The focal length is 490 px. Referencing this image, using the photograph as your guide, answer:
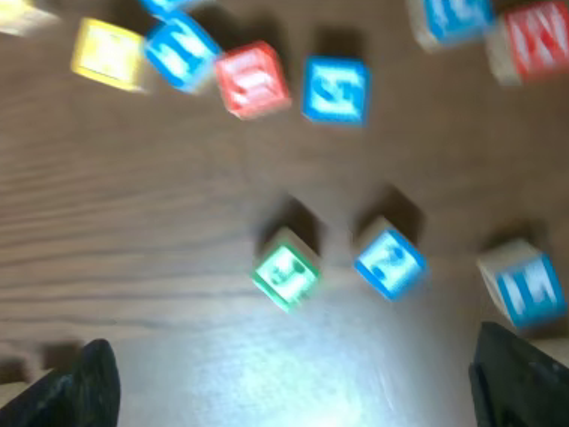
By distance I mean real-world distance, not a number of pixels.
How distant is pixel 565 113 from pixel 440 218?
91 millimetres

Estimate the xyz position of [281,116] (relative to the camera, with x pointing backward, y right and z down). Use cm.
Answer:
(-28.5, -0.2, -5.7)

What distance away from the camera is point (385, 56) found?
275 millimetres

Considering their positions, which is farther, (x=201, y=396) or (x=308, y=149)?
(x=201, y=396)

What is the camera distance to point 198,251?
304 millimetres

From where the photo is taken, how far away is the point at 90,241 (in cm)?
30.7

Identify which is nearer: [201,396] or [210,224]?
[210,224]

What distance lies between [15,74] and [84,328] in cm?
16.4

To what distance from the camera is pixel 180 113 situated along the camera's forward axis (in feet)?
0.944

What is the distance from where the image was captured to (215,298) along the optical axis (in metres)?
0.310

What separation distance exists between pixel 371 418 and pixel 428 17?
0.245 metres

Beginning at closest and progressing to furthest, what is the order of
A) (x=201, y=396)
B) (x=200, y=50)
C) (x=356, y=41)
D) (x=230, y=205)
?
1. (x=200, y=50)
2. (x=356, y=41)
3. (x=230, y=205)
4. (x=201, y=396)

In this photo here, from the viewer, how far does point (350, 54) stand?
0.904 feet

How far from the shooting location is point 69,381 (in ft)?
0.258

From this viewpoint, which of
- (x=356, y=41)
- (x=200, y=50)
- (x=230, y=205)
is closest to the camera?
(x=200, y=50)

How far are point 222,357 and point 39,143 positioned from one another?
17.6 centimetres

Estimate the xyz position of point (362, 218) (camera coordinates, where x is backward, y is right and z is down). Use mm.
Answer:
(-294, 47, 3)

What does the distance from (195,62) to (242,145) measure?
5.8 centimetres

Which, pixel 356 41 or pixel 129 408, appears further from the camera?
pixel 129 408

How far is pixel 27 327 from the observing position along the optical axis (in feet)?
1.054

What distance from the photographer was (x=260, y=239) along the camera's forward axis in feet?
0.986

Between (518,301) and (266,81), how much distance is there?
0.180 meters

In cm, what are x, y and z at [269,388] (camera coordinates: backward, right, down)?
(-32.0, -1.0, 11.3)
